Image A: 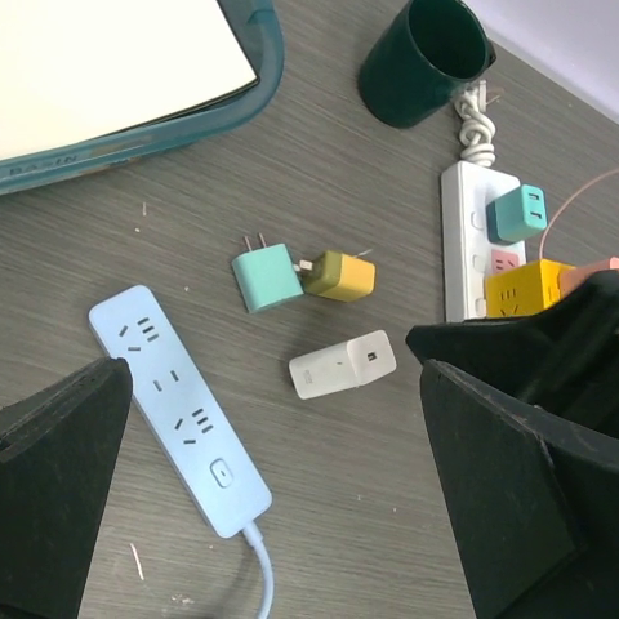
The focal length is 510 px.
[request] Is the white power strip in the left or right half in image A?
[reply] left
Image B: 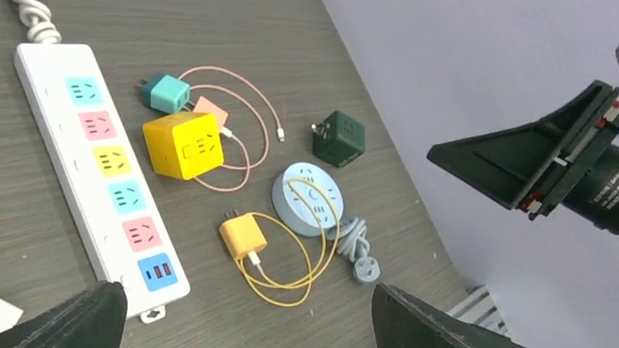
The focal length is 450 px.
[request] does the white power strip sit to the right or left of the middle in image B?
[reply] left
